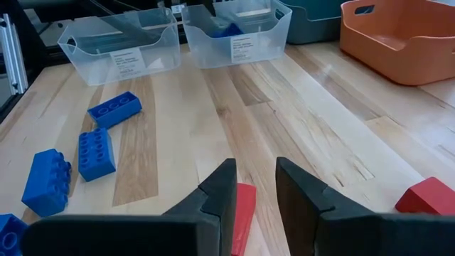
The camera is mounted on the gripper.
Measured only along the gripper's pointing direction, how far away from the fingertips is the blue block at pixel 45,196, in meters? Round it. 0.08 meters
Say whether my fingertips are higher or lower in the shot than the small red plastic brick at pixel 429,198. Higher
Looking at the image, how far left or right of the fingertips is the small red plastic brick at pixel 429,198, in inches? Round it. Right 6 inches
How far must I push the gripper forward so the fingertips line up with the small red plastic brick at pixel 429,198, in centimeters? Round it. 6 centimeters
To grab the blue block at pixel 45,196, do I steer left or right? Left
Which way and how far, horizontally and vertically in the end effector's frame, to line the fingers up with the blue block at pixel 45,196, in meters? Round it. Left 0.18 meters, down 0.08 meters
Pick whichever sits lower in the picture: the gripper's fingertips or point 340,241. Point 340,241
